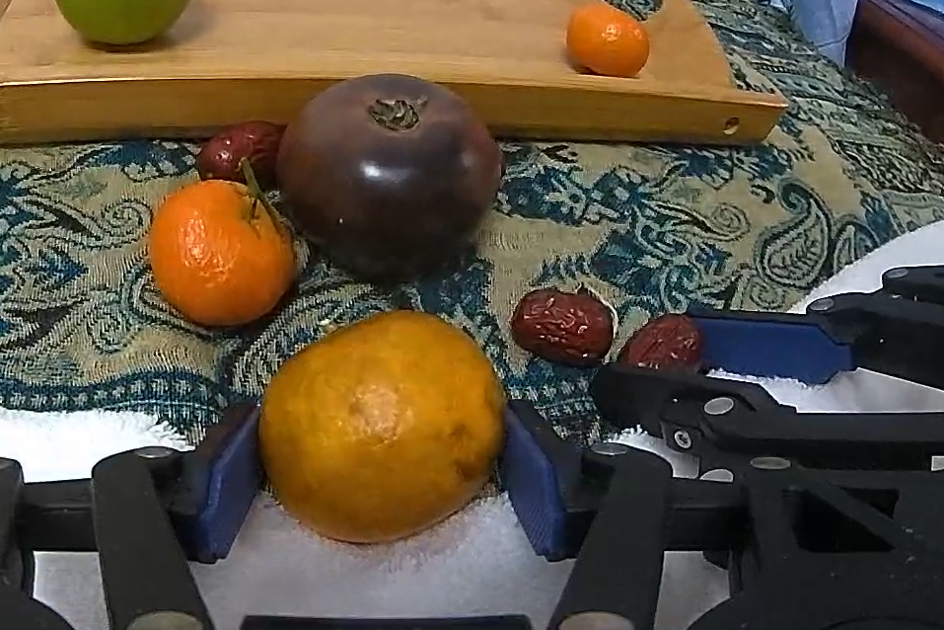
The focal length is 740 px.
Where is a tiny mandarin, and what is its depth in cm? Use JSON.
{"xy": [606, 40], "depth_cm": 30.4}
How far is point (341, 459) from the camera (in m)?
0.13
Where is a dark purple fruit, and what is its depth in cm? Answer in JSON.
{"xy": [388, 175], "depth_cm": 20.0}
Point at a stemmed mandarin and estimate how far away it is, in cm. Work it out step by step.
Pixel: (221, 253)
Opposite edges: (187, 185), (255, 321)
Size in the image = √((255 − 187)² + (321 − 185)²) = 152 px
Real size ≈ 4.0 cm
Distance from the camera = focal length × real size / size in the image = 740 × 4.0 / 152 = 19.5 cm
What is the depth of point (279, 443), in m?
0.14
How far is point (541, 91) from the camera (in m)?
0.27
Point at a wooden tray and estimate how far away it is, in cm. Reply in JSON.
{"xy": [233, 100], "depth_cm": 24.1}
